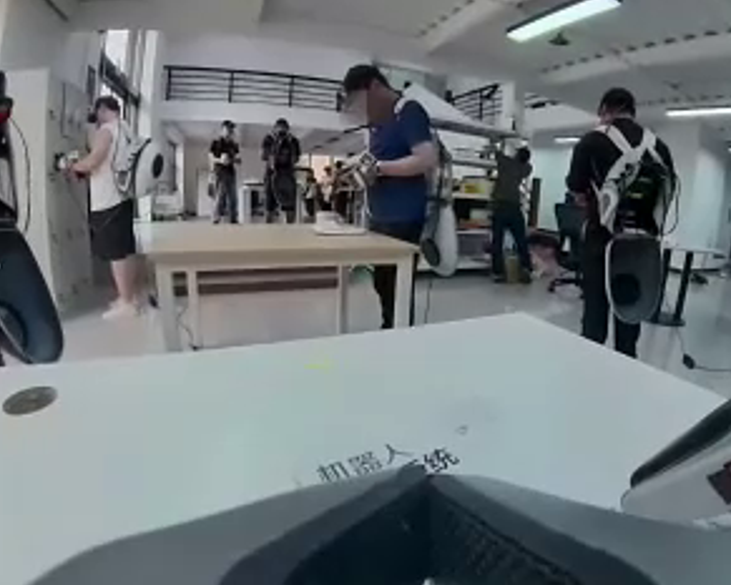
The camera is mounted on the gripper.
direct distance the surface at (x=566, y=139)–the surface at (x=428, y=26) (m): 2.70
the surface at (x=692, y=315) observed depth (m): 3.17
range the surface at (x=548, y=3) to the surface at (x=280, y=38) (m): 2.79
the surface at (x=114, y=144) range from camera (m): 2.48
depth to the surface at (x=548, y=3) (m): 2.77
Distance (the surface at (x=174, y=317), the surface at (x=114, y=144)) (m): 2.00
